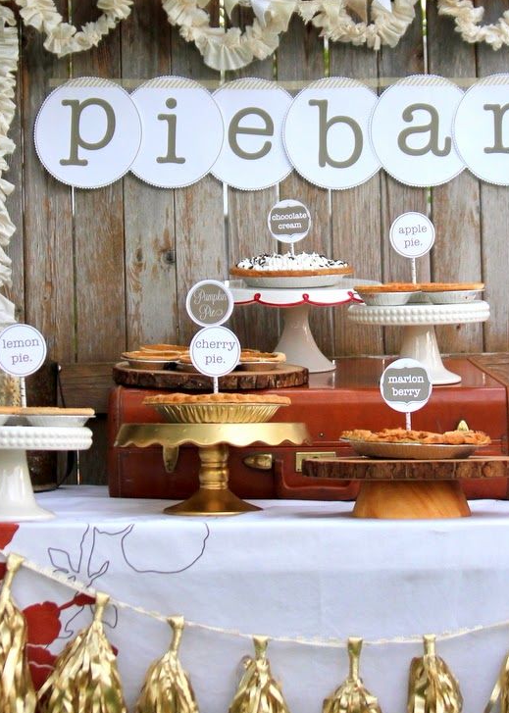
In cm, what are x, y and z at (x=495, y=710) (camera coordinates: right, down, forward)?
(39, 57, 202)

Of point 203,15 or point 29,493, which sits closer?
point 29,493

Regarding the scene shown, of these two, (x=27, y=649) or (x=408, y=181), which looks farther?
(x=408, y=181)

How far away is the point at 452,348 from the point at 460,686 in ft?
3.91

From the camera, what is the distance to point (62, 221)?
10.2 feet

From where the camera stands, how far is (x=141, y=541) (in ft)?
6.83

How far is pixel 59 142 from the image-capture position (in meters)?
3.09

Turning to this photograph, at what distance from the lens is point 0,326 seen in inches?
117

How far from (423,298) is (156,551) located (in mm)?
872

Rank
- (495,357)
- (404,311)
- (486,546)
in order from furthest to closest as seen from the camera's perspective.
(495,357) > (404,311) > (486,546)

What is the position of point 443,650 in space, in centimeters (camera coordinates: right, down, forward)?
(30, 47, 203)

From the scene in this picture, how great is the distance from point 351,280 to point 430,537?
1001mm

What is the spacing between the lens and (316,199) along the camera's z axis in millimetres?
3098

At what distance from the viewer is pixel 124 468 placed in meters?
2.59

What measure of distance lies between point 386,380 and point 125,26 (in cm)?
135

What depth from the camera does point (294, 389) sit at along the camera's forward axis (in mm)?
2549

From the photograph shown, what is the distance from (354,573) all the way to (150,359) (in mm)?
684

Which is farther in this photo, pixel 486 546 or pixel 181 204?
pixel 181 204

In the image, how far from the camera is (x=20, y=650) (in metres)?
2.04

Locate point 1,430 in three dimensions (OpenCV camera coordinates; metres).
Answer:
(-0.43, 0.12, 2.15)

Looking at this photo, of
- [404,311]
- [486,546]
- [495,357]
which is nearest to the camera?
[486,546]

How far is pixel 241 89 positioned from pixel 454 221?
609 millimetres

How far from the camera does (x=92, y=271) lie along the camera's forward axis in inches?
122
